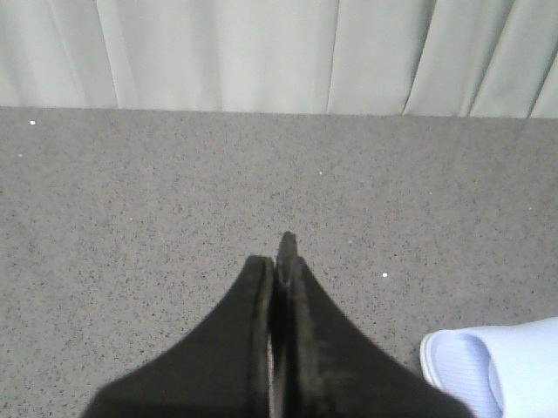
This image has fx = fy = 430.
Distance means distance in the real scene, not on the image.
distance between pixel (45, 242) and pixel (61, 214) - 42 millimeters
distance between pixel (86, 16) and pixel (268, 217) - 361 millimeters
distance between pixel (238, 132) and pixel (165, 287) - 272 millimeters
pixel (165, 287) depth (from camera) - 420 millimeters
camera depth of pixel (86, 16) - 566 millimeters
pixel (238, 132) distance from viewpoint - 618 millimeters
